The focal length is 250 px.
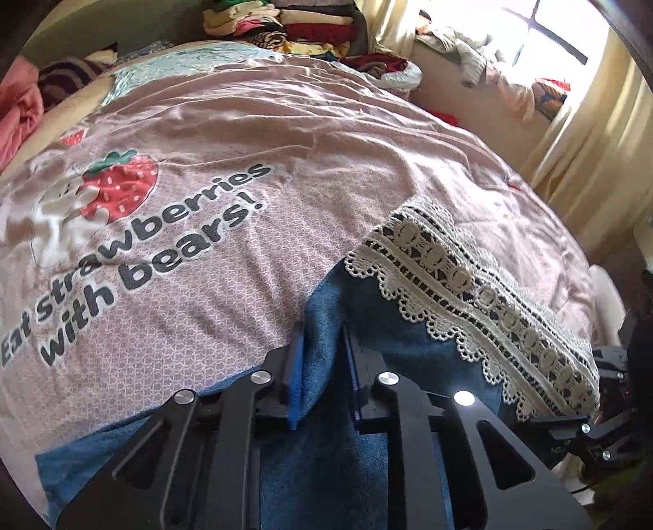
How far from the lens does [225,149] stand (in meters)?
0.19

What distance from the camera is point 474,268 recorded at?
0.13 m

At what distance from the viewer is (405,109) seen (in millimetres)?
307

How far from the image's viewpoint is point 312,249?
146 mm

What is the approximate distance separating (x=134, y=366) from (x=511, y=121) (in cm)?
167.3

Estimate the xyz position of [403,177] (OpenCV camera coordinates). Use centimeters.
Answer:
(6.6, -7.5, 18.9)

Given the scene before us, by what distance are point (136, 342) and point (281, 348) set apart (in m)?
0.07

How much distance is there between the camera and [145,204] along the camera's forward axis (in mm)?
142

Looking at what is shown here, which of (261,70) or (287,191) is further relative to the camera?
(261,70)

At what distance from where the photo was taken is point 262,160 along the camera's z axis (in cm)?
19.0

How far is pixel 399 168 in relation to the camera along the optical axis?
0.637 feet

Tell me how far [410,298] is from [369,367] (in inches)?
2.00

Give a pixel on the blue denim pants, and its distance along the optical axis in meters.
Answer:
(407, 334), 0.113 meters

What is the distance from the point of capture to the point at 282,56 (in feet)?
1.36

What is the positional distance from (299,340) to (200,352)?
0.155 feet

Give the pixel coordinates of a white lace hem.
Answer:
[469, 293]

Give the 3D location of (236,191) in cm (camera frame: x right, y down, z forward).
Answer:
(-6.2, -5.5, 16.6)

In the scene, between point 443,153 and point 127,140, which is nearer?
point 127,140

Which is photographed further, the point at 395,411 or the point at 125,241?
the point at 125,241

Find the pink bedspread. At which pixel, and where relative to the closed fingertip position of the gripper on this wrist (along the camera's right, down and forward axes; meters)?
[285,142], offset (-0.033, -0.146, 0.070)
